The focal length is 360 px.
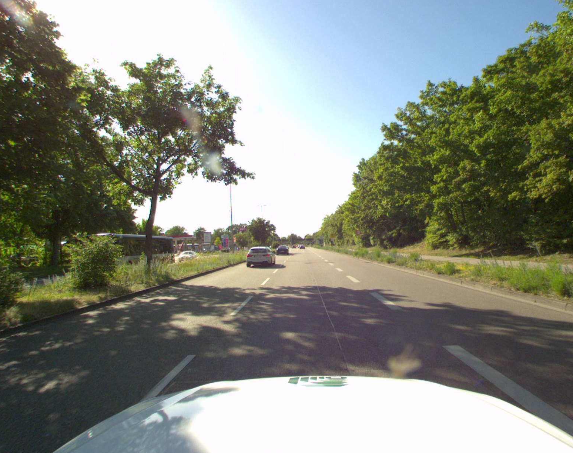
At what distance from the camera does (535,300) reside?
816 cm

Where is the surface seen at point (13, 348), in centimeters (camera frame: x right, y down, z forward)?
(-417, 187, 580)

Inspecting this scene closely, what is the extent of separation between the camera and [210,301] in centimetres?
1009

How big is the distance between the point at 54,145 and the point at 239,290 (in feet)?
22.0

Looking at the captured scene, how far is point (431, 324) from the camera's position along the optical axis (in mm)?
6326

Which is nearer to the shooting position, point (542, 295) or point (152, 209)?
point (542, 295)

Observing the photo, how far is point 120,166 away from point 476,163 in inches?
705

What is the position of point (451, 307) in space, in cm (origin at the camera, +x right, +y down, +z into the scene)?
(377, 183, 783)

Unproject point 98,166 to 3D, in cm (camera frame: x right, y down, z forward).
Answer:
(-819, -255, 1661)

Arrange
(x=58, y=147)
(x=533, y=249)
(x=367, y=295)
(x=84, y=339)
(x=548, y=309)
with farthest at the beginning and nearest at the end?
(x=533, y=249), (x=367, y=295), (x=58, y=147), (x=548, y=309), (x=84, y=339)

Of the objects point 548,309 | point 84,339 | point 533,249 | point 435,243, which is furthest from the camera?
point 435,243

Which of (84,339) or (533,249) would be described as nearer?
(84,339)

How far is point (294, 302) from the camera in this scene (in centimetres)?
931

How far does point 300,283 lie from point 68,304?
25.6ft

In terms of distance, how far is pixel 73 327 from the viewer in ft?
24.4

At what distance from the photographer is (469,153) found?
59.4ft

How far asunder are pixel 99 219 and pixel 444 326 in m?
44.3

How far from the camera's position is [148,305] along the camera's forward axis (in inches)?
391

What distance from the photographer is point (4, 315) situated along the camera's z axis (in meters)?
7.58

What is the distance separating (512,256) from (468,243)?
8338 millimetres

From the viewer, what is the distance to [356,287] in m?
12.1

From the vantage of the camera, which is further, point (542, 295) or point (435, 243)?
point (435, 243)

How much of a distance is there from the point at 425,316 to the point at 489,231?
50.1ft
